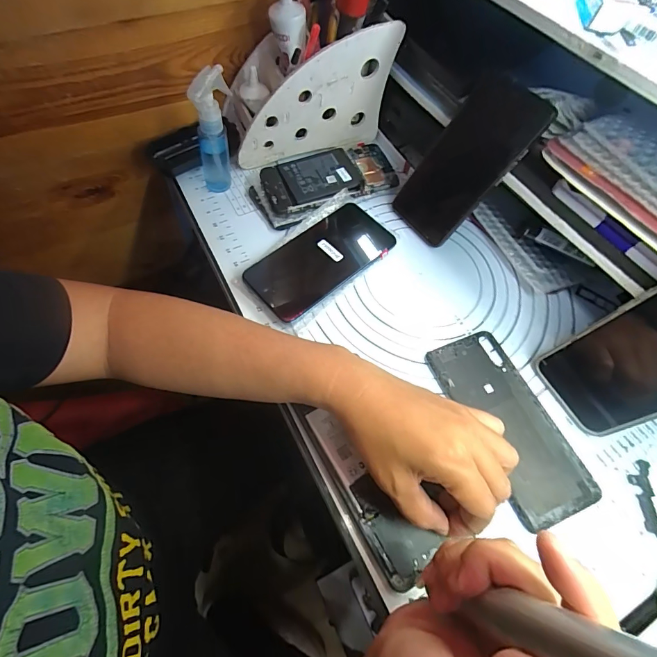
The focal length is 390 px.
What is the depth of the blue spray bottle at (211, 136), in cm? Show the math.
Endpoints: (203, 68), (227, 190)
True size ≈ 13.2 cm
Size in the image = √((227 − 203)² + (190 − 68)²) = 124 px
Distance = focal length × true size / size in the image = 390 × 13.2 / 124 = 41.5 cm
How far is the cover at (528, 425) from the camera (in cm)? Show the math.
Endpoints: (459, 339), (567, 519)
True size ≈ 18.3 cm
Size in the image = √((567 − 459)² + (519 − 339)²) = 210 px
Distance = focal length × true size / size in the image = 390 × 18.3 / 210 = 34.0 cm
